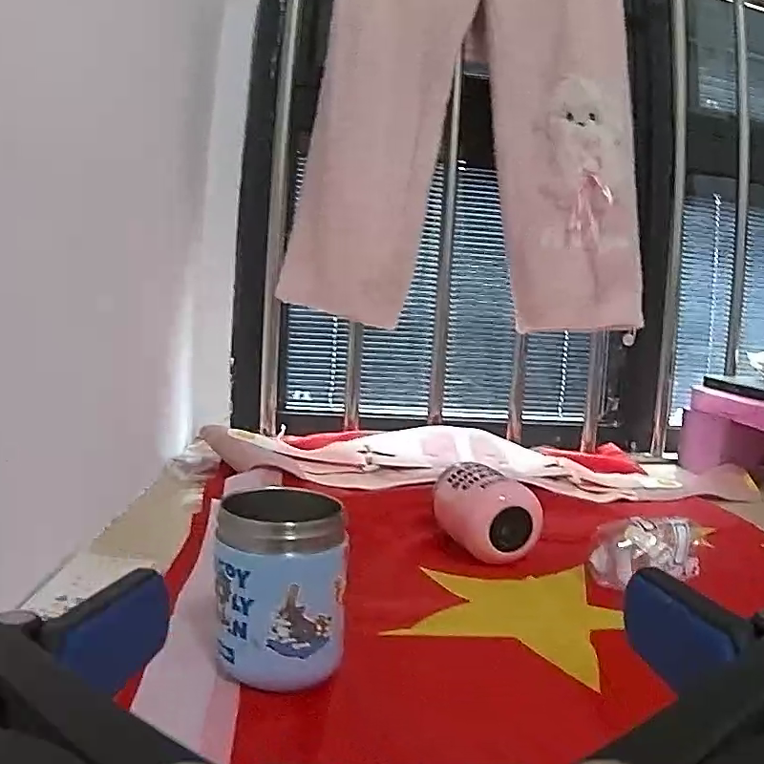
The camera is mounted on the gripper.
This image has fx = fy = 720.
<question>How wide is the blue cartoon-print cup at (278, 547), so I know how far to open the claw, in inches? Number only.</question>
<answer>2.9</answer>
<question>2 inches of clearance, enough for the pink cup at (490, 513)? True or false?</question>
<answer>false</answer>
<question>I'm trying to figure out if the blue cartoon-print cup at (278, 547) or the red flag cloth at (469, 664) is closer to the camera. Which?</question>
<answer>blue cartoon-print cup</answer>
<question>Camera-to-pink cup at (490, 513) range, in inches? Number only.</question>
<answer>24.6</answer>
